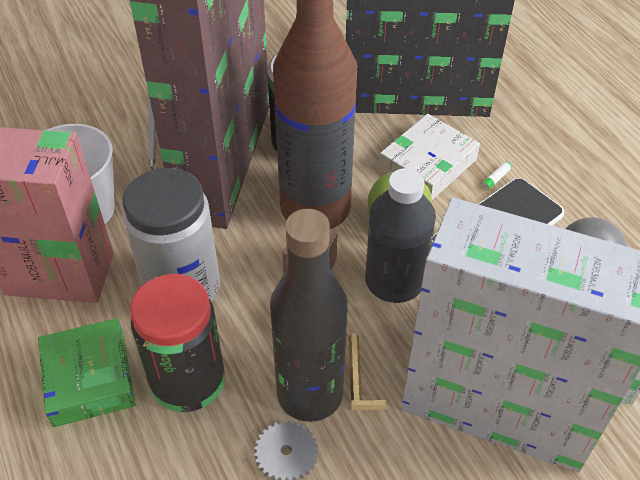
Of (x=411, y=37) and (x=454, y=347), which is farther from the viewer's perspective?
(x=411, y=37)

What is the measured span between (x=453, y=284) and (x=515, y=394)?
0.425ft

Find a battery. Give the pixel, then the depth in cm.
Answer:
[496, 176], 89.8 cm

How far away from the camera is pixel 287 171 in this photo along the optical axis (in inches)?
31.80

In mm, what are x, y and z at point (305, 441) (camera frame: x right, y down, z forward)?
(-12, 172, 703)

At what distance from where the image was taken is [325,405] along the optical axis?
0.707 metres

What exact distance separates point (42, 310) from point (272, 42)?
46.6 cm

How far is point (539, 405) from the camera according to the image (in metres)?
0.641

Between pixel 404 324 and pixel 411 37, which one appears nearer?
pixel 404 324

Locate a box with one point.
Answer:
(524, 333)

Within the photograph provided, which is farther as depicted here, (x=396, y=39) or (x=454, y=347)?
(x=396, y=39)

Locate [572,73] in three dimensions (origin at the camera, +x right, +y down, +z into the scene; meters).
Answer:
(0.314, -0.207, 1.024)

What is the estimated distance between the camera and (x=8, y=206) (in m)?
0.700

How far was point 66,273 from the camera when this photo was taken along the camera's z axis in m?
0.768

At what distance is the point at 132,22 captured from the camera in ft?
3.572

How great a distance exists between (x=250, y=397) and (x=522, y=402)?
0.786 ft

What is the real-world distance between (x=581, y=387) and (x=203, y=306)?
0.293 m

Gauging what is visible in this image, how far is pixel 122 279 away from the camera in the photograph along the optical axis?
82.1 cm

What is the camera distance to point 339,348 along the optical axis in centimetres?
65.2
